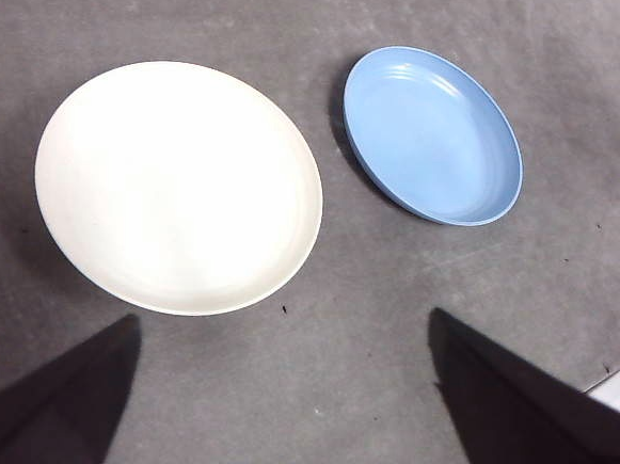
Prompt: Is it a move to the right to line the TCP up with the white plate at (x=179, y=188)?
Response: no

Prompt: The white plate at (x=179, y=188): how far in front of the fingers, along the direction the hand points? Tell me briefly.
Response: The white plate at (x=179, y=188): 24.7 cm.

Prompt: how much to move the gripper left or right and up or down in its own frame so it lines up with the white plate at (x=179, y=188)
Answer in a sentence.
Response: Shift 8.3 cm to the left and 4.4 cm down.

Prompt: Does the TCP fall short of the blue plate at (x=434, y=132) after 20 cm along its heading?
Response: yes

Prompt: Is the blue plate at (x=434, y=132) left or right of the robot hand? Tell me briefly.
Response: Right.

